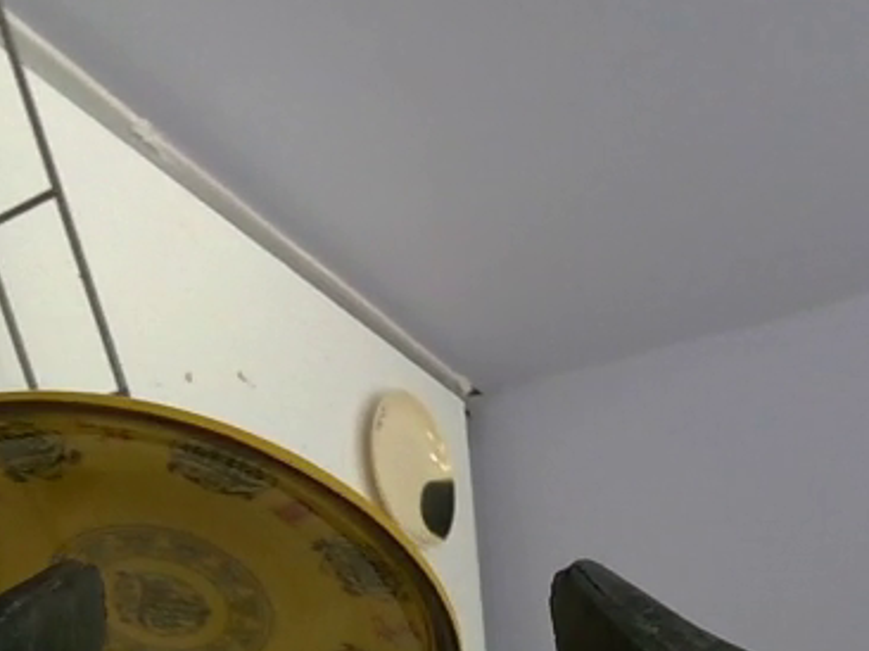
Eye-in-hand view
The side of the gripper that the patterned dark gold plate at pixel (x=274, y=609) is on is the left.
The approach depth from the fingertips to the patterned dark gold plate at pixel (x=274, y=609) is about 1.2 in.
